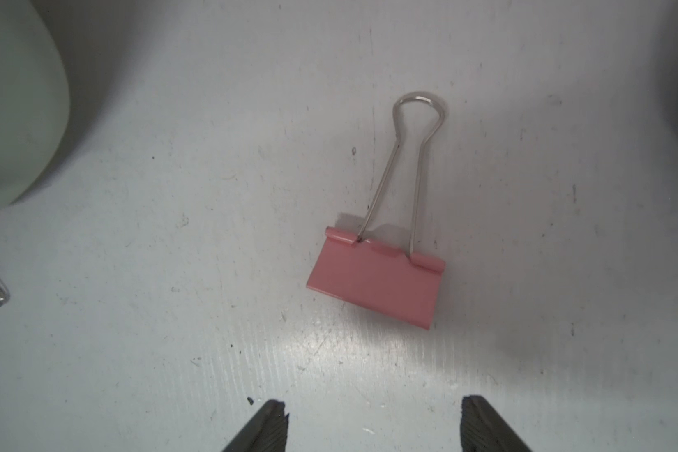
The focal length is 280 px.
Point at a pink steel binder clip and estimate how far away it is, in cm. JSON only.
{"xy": [364, 272], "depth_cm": 10.9}
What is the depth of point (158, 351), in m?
0.16
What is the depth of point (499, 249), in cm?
10.9
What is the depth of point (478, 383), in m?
0.12
